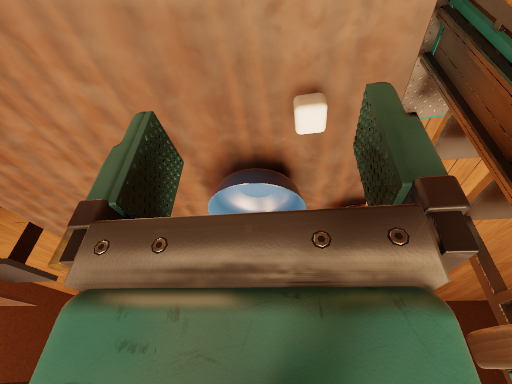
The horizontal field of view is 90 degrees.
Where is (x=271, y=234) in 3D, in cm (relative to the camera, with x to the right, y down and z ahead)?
(0.4, 1.1, 6.6)

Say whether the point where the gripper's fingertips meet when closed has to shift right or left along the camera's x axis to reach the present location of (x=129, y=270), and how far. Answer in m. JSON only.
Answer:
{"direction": "left", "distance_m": 0.035}

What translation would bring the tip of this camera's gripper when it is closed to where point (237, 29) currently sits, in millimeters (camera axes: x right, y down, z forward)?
(-22, -144, 147)

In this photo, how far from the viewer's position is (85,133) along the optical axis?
405 millimetres

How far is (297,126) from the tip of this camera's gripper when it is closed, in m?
0.229

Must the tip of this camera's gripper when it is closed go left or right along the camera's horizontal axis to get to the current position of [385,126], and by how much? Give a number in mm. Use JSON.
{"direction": "right", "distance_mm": 44}

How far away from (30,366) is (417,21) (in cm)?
618.2

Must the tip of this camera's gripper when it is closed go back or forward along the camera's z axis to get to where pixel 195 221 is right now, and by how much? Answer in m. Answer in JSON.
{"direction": "back", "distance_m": 0.056}

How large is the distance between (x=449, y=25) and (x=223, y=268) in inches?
38.93

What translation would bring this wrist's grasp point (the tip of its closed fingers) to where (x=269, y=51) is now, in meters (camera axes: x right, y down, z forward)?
(0.014, -0.131, 0.165)

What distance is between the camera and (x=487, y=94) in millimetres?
644

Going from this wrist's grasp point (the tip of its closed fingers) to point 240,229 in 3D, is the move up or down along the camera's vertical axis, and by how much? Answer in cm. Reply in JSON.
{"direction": "down", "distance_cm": 4.1}

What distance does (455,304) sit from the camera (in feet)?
14.988

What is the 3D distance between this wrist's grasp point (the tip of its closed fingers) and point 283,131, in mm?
275

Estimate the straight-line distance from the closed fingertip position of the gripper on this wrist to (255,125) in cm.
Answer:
26.5

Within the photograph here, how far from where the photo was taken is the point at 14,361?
3.880m

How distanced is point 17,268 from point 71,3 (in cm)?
185.0

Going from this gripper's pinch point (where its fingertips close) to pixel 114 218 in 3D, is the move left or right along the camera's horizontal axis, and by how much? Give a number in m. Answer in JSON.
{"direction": "left", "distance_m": 0.054}

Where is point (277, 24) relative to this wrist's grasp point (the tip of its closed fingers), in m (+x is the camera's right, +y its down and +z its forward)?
(0.021, -0.147, 0.142)

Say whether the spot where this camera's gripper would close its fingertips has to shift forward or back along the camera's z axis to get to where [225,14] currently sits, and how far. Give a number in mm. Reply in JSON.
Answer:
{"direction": "forward", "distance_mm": 135}
